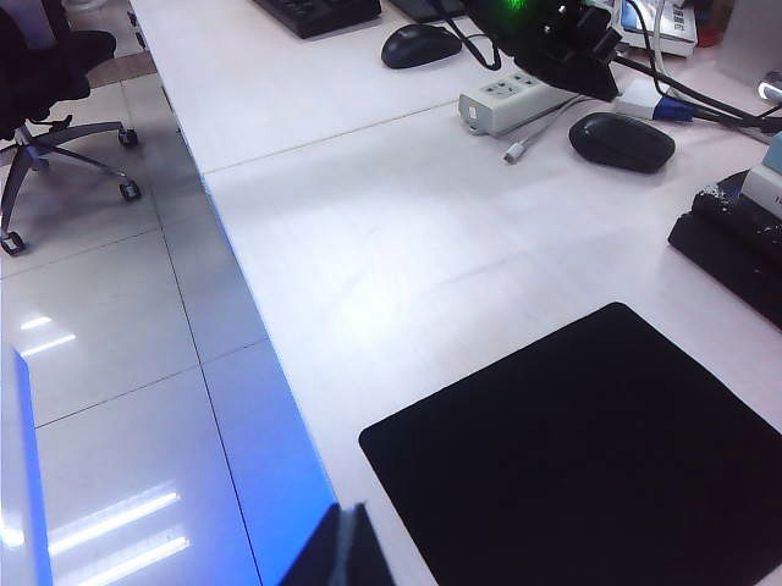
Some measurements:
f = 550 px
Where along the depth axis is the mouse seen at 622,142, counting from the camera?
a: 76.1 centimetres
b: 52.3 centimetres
b: 52.3 centimetres
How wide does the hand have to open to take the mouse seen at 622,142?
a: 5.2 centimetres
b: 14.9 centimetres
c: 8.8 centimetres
a: 5.2 centimetres
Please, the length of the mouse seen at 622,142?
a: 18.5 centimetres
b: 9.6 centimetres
b: 9.6 centimetres
